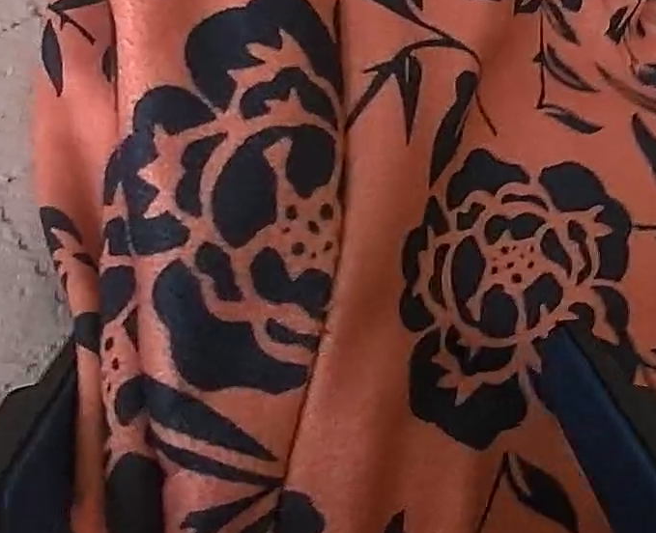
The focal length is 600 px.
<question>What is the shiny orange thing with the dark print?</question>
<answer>It is a piece of fabric, possibly a garment, with a floral pattern.</answer>
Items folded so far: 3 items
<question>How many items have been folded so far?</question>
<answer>3 items</answer>
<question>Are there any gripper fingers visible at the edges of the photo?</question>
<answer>Yes, parts of the gripper show at the lower left and lower right.</answer>
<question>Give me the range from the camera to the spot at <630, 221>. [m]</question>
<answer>0.153 m</answer>
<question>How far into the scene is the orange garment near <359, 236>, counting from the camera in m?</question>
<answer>0.107 m</answer>
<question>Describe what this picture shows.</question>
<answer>A close view of folded orange fabric printed with dark flowers and leaves, with gripper fingers at the lower corners and a grey textured surface on the left.</answer>
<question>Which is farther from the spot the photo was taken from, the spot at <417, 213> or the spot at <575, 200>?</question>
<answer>the spot at <575, 200></answer>
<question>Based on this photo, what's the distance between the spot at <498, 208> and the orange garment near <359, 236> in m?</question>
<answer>0.045 m</answer>
